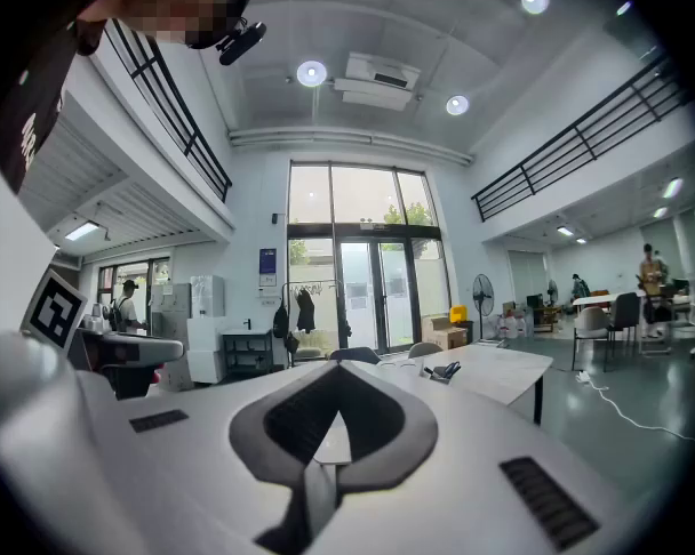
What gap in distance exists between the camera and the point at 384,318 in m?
3.325

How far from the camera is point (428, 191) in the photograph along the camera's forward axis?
13.227 feet

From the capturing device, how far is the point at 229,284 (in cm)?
260.6

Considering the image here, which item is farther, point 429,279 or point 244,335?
point 429,279

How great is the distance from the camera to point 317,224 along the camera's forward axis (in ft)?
11.134

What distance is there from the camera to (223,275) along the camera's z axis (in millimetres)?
2612

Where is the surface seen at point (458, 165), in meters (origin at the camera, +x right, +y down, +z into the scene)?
(3.202, -3.216, 3.908)

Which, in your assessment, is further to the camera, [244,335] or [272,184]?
[272,184]

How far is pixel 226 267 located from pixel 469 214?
5578 mm

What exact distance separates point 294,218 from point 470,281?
4112 millimetres

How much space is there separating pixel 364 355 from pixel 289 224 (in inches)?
118.65

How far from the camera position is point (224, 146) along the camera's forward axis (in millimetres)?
2550

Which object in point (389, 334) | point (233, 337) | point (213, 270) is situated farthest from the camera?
point (389, 334)

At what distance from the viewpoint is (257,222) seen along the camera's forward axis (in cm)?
287.4

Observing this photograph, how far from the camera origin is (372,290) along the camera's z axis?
338.8 centimetres

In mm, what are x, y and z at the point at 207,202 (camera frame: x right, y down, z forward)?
(-2043, -1107, 1962)

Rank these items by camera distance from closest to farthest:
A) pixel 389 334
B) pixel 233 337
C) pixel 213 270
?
pixel 233 337, pixel 213 270, pixel 389 334

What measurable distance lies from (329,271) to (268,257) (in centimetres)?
117.8

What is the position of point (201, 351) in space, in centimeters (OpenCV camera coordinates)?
(-213.3, 108.6, 192.7)

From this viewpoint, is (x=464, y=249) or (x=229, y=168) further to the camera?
(x=464, y=249)

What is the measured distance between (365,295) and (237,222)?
9.361ft

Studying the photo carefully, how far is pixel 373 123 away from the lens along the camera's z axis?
3269mm

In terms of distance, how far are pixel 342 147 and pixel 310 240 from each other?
2409mm
